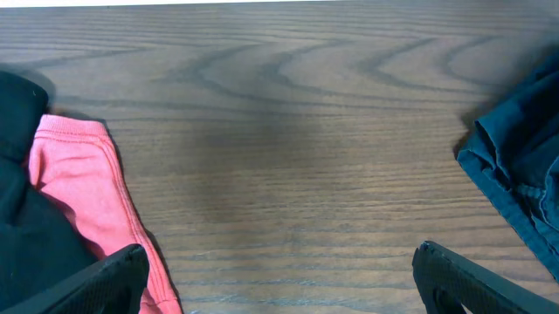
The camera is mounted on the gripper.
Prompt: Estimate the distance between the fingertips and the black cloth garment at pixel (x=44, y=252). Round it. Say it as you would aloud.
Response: twenty-two centimetres

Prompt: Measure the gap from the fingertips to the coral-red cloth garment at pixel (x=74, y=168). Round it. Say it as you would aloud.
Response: twenty-four centimetres

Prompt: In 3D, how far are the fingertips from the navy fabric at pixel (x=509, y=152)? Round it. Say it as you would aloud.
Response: twenty-eight centimetres

